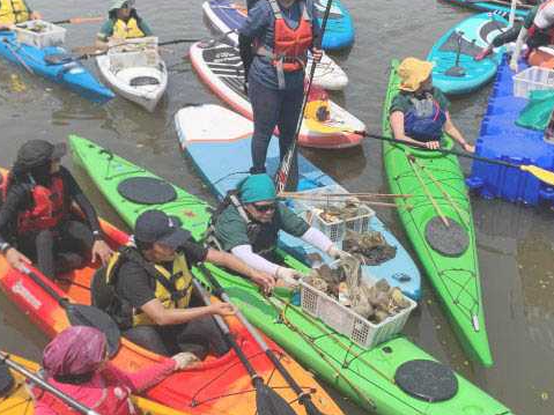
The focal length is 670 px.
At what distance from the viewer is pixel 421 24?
13.5 meters

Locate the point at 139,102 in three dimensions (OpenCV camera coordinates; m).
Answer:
(-1.96, -1.51, 9.54)

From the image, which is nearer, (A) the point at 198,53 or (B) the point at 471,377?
(B) the point at 471,377

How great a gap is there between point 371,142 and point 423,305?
11.5 feet

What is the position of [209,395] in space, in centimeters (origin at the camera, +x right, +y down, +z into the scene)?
(-42, 119, 431)

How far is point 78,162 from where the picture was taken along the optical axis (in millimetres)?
7679

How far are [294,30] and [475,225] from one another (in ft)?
9.63

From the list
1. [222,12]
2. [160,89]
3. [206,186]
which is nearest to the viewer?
[206,186]

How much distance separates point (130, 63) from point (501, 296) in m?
6.59

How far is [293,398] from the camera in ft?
14.2

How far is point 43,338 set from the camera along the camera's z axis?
5.71 m

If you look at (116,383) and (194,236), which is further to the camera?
(194,236)

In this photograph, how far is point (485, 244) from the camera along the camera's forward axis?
6.88 meters

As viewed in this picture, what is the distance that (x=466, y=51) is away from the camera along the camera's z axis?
36.2 feet

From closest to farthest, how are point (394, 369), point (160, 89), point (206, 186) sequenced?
point (394, 369)
point (206, 186)
point (160, 89)

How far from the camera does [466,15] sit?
45.7ft

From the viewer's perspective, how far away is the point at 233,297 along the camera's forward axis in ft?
17.0

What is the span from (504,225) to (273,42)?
10.6 feet

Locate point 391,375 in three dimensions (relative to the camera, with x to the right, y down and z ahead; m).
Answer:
(0.78, 1.14, 4.57)

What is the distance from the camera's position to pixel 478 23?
11796mm

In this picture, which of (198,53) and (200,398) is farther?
(198,53)

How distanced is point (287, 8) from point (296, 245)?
7.04 feet

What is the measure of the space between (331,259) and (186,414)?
2.02m
